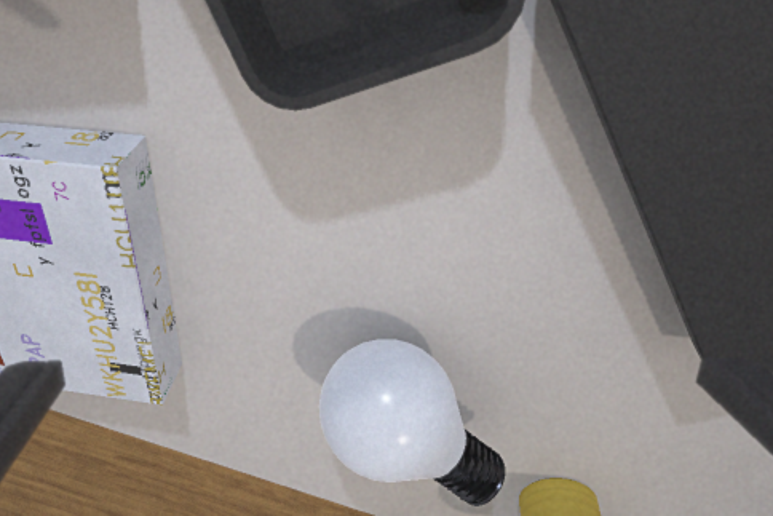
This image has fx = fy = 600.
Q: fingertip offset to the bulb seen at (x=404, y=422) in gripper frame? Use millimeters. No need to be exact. 23 millimeters to the right, 92 millimeters down, 108 millimeters forward
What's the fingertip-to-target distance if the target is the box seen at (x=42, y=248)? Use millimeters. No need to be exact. approximately 185 millimeters
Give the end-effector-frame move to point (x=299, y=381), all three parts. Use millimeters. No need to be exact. 17 millimeters to the left, 117 millimeters down, 173 millimeters forward
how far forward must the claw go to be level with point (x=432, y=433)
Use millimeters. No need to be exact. approximately 110 millimeters
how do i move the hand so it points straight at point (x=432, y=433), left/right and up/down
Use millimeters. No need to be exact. 34 millimeters to the right, 98 millimeters down
